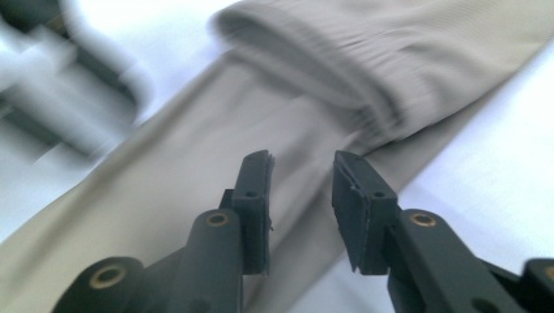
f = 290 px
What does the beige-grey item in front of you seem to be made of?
It seems to be made of soft woven fabric.
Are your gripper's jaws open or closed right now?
My gripper's jaws are open, with a gap between them.
Is it the case that the point at 481,108 is closer to the camera than the point at 265,294? Answer yes or no.
No.
distance camera the point at 418,13
6.6 inches.
Can you tell if the cloth at 196,170 is more than 10 inches away from the camera? Answer yes or no.
No.
Determine whether the spot at 366,84 is positioned at a distance of less than 7 inches from the camera. Answer yes or no.
Yes.
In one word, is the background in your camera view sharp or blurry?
Blurry
